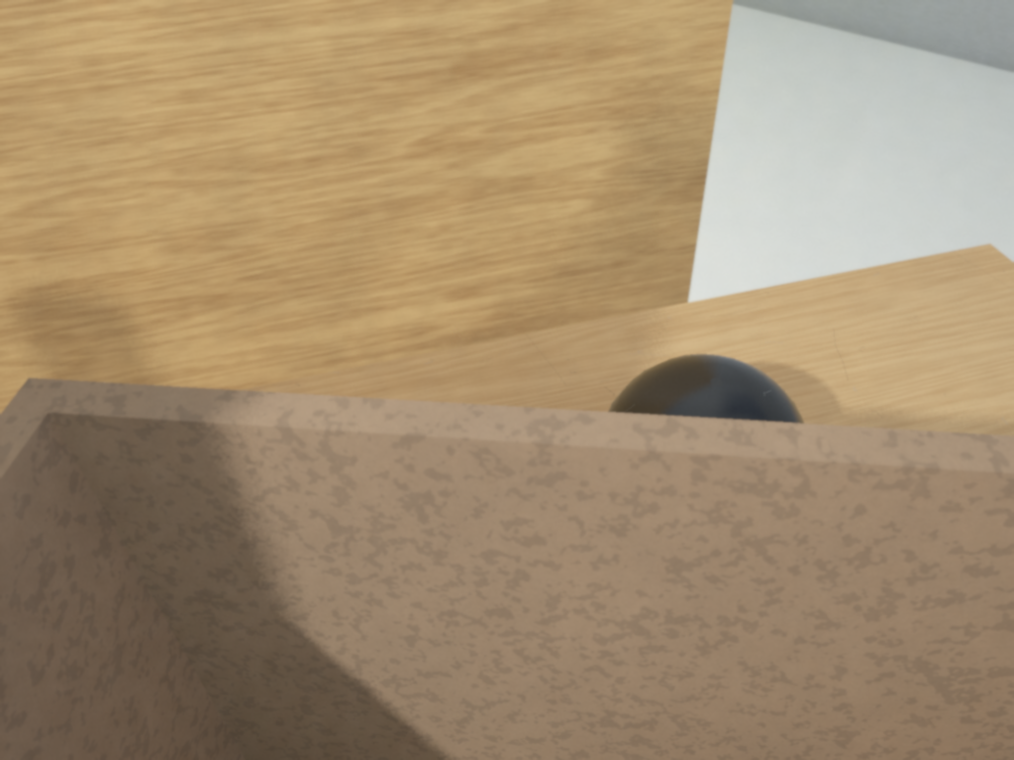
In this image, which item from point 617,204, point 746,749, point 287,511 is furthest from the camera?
point 617,204

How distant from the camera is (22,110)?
46.5 cm

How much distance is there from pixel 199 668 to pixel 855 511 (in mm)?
127

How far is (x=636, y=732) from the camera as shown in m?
0.164

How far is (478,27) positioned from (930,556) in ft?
1.494

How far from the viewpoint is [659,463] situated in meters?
0.111

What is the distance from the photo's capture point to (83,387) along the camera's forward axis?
121 millimetres

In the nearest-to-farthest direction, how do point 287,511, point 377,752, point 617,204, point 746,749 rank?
point 287,511 < point 746,749 < point 377,752 < point 617,204

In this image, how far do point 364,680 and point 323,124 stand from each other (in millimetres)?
421

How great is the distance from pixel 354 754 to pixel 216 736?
30 mm

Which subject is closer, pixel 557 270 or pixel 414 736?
pixel 414 736

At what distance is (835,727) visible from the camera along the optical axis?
6.07 inches

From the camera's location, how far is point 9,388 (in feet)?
1.902

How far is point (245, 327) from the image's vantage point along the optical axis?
1.959ft

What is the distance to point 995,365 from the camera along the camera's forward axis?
294 mm

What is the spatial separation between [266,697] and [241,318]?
45.4 centimetres

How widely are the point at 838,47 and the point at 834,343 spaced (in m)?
2.456

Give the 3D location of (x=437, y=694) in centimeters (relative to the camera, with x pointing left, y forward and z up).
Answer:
(1.3, 16.3, -6.1)

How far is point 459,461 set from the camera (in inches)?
4.53

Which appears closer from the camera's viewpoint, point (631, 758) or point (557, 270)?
point (631, 758)

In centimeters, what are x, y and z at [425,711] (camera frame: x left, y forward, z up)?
(1.6, 16.8, -6.6)

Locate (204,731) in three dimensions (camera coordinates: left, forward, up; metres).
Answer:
(0.062, 0.174, -0.073)

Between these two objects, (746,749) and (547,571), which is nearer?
(547,571)
